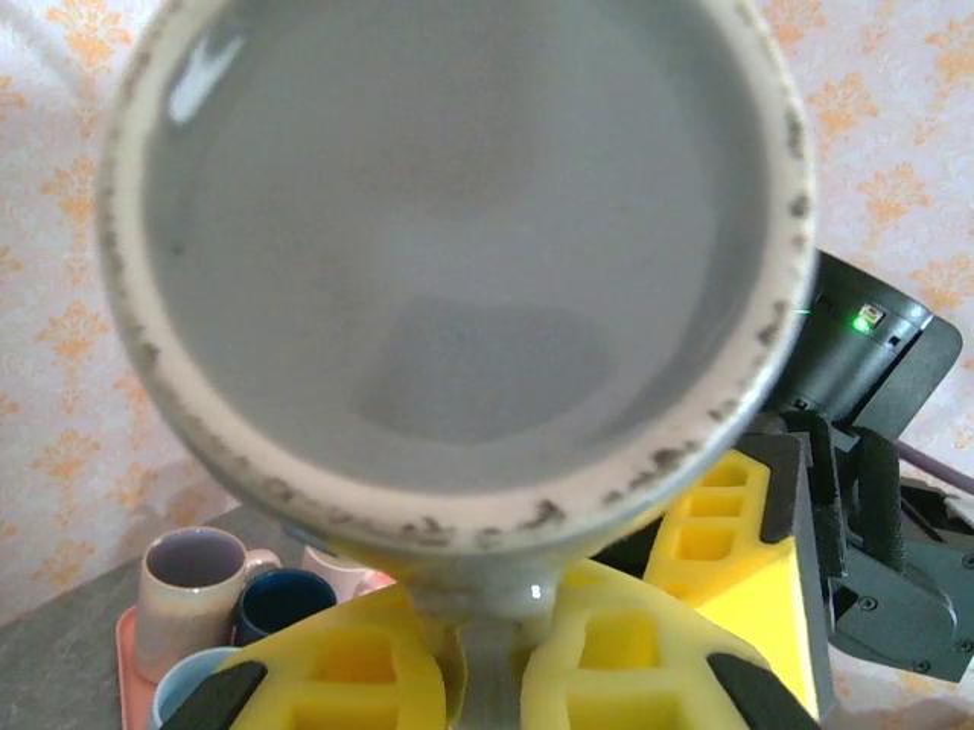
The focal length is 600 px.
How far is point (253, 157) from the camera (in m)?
0.06
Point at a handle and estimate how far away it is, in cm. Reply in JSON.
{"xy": [262, 561], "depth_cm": 58.7}
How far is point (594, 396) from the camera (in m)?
0.06
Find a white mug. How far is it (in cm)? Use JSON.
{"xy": [458, 266], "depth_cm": 6.3}
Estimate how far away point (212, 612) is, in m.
0.52
